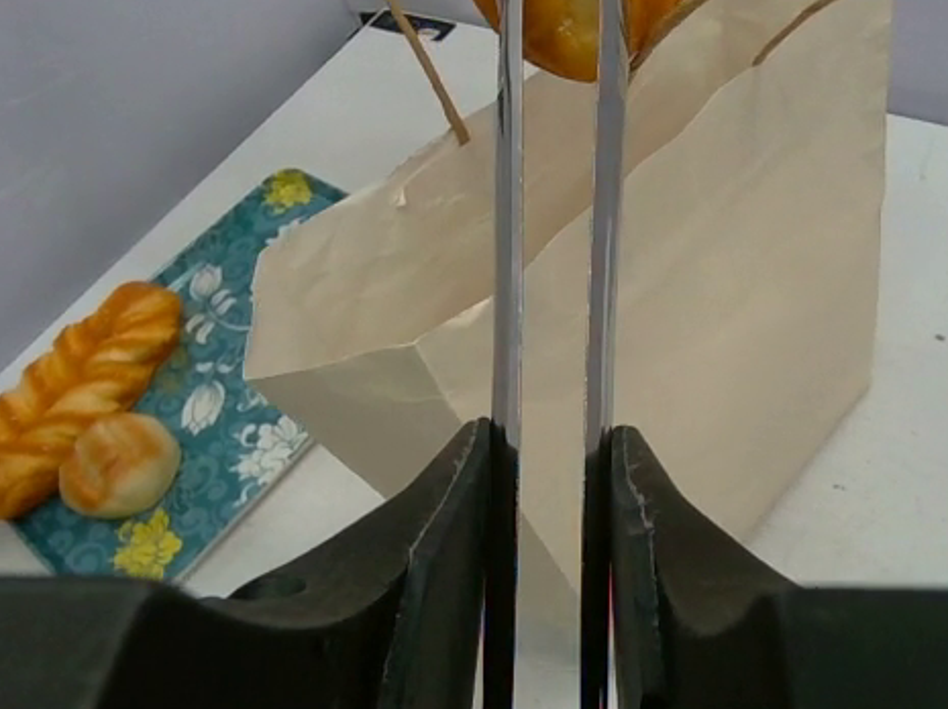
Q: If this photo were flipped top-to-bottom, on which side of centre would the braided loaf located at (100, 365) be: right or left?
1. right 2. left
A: 2
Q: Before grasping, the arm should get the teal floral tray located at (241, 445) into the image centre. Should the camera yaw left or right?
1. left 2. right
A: 1
